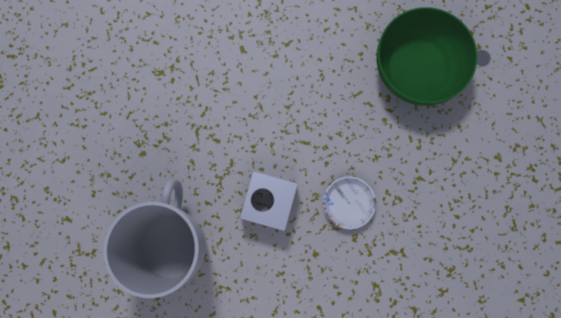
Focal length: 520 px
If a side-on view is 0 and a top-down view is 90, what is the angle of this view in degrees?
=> 82°
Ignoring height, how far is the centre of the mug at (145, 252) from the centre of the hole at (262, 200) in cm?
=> 12.7 cm
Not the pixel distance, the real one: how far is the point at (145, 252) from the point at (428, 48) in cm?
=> 45.5 cm
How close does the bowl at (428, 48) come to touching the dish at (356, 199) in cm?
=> 11.2 cm
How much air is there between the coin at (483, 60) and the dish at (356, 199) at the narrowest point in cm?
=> 22.2 cm
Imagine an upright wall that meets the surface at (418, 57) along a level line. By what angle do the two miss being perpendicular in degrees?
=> 0°
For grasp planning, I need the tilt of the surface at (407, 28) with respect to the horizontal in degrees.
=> 53°
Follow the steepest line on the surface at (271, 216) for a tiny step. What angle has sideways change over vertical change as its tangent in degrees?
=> 90°
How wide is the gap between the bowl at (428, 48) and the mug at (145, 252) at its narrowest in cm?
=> 27.8 cm
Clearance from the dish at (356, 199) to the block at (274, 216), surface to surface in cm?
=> 3.6 cm
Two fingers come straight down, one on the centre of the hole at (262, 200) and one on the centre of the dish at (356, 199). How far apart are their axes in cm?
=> 10.9 cm
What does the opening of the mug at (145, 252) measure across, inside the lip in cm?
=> 9.3 cm
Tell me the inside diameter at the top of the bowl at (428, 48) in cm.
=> 11.9 cm
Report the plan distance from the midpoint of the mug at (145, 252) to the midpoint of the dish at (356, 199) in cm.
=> 23.0 cm
